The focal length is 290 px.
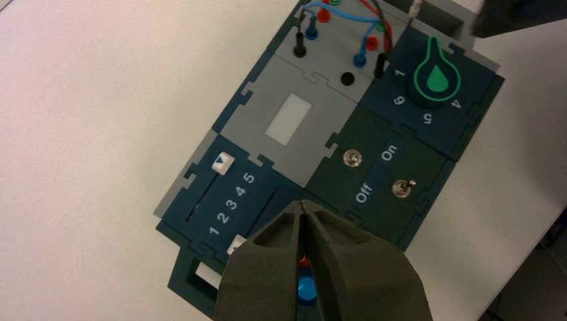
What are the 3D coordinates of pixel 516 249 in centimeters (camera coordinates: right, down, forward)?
(27.8, 10.3, 34.1)

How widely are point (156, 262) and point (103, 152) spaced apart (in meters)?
0.16

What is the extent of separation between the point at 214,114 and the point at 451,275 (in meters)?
0.35

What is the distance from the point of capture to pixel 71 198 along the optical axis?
370 mm

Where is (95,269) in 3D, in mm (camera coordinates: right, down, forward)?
(-234, 132, 357)

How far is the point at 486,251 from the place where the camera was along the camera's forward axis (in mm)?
342

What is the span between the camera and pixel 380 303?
6.9 cm

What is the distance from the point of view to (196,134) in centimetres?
37.4

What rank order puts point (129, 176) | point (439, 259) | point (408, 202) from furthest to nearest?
point (129, 176) → point (439, 259) → point (408, 202)

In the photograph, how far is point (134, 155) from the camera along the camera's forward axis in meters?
0.37

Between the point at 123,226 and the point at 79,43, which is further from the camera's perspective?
the point at 79,43

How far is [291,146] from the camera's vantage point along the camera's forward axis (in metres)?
0.28

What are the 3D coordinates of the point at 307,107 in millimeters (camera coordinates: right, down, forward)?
(24, -55, 284)

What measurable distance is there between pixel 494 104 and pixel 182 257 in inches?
16.07

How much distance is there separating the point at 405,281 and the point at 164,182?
0.35m

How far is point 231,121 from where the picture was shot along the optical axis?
0.28 meters

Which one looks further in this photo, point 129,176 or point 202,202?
point 129,176

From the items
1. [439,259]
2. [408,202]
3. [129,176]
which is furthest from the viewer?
[129,176]

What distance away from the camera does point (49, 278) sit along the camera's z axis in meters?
0.36

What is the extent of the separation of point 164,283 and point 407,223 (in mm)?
289

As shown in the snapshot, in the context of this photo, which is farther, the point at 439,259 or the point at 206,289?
the point at 439,259

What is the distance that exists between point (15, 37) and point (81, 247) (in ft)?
1.02

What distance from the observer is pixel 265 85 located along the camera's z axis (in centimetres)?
28.8
